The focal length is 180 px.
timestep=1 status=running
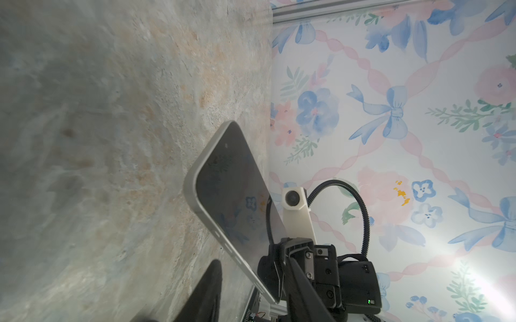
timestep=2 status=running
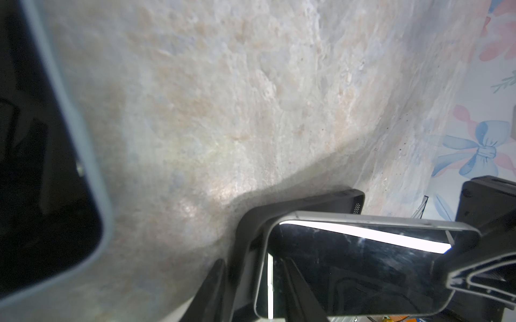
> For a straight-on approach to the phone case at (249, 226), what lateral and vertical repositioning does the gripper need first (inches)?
0.0 inches to the left; 0.9 inches up
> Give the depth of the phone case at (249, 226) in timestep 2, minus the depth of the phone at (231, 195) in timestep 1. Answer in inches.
-0.9 inches
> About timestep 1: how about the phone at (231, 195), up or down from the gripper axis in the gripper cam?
up
